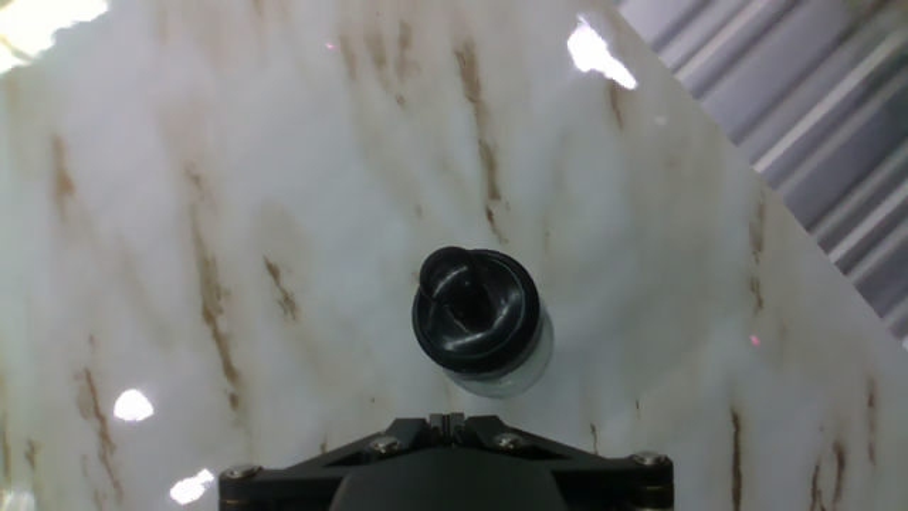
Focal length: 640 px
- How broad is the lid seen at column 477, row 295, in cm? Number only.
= 6.1
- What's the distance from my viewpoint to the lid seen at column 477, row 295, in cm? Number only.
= 28.4
